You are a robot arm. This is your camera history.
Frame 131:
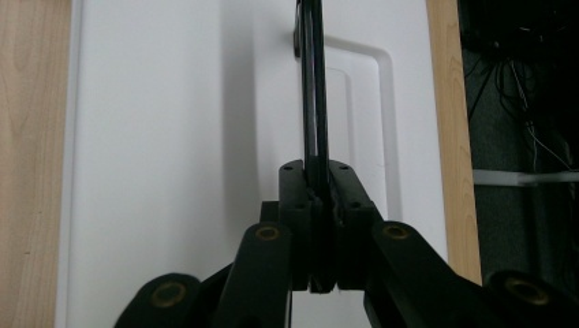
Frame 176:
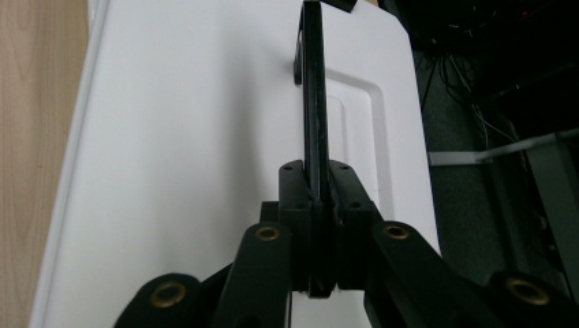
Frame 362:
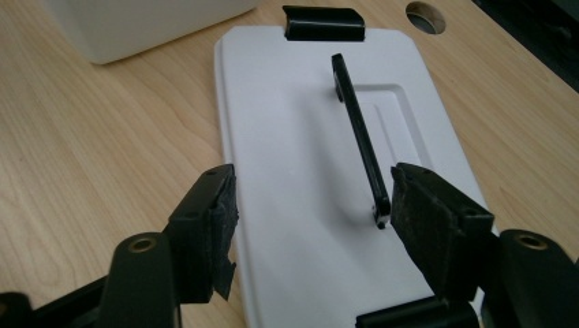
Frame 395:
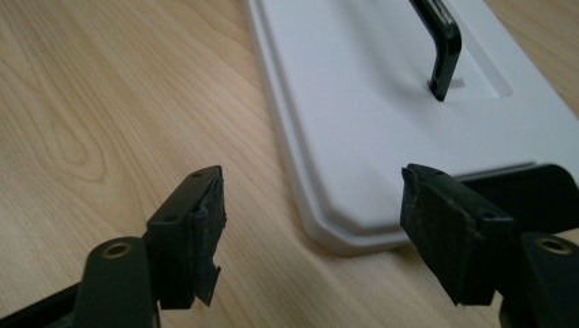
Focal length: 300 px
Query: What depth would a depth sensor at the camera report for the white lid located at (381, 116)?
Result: about 0.15 metres
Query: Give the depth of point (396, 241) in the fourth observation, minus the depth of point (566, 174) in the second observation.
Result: -1.09 metres
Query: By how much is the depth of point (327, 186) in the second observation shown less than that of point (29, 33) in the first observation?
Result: 0.12 metres
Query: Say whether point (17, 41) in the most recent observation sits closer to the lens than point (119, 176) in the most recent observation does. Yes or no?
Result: no
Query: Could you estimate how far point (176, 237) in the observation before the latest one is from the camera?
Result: about 0.07 metres
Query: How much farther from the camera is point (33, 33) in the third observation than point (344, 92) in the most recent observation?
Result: 0.06 metres
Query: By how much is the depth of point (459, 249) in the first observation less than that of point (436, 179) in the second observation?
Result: 1.01 metres
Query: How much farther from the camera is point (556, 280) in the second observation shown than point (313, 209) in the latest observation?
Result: 1.49 metres
